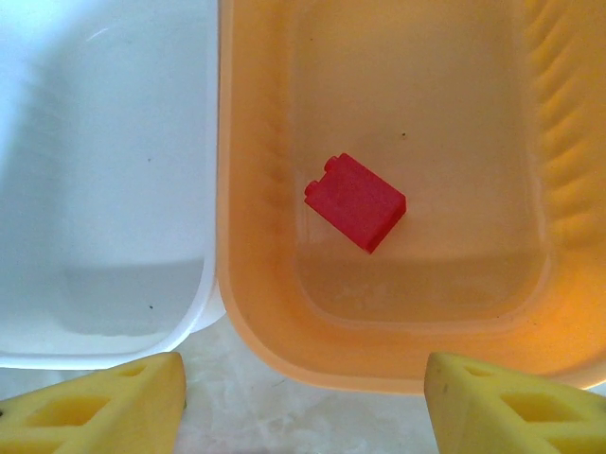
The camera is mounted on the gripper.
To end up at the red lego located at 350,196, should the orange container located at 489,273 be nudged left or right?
Left
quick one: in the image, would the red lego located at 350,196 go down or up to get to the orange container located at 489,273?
Down
